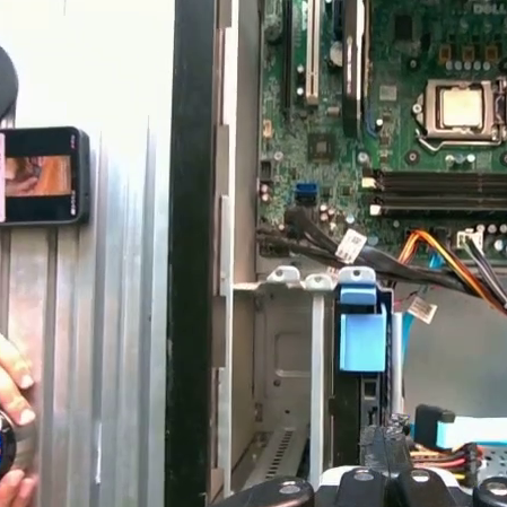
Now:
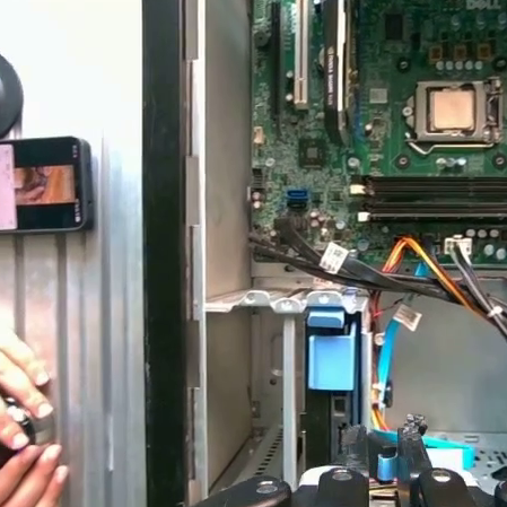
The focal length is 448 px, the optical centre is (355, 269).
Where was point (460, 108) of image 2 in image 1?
[468, 107]
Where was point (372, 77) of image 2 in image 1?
[381, 75]
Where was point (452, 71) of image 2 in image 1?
[460, 71]
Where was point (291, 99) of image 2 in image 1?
[302, 93]
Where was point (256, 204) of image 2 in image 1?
[265, 197]
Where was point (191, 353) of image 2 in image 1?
[217, 331]
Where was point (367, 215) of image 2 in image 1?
[379, 208]
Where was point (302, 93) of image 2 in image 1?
[313, 87]
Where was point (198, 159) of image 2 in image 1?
[228, 130]
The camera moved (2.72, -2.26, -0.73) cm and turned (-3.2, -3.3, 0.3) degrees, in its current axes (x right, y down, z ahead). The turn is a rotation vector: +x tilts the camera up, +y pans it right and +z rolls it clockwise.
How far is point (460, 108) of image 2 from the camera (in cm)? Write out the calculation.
Match in image 1: (468, 107)
Lens distortion: small
With the camera's turn undone = (468, 107) rotated by (3.2, 3.3, -0.3) degrees = (498, 74)
Parallax in x = 498 − 460 = 38 px
Pixels from centre = 498 − 355 = 143 px
Depth = (focal length × move right − pixels from centre × move ahead) / parallax = (448 × 2.72 − 143 × (-0.73)) / 38 = (1218.56 − (-104.39)) / 38 = 1322.95 / 38 = 34.8 cm
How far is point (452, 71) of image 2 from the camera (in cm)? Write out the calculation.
Match in image 1: (460, 71)
Lens distortion: small
With the camera's turn undone = (460, 71) rotated by (3.2, 3.3, -0.3) degrees = (490, 36)
Parallax in x = 490 − 452 = 38 px
Pixels from centre = 490 − 355 = 135 px
Depth = (focal length × move right − pixels from centre × move ahead) / parallax = (448 × 2.72 − 135 × (-0.73)) / 38 = (1218.56 − (-98.55)) / 38 = 1317.11 / 38 = 34.7 cm
